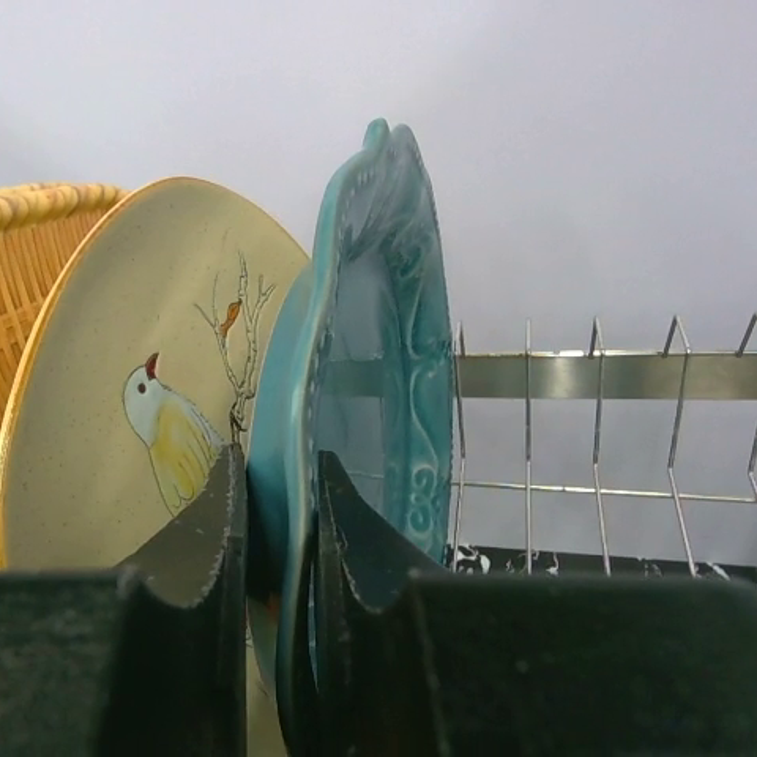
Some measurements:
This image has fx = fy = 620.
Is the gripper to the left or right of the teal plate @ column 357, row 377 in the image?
left

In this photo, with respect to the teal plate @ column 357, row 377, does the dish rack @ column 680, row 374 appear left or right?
right

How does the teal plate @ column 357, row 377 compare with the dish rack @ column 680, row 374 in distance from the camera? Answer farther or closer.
closer

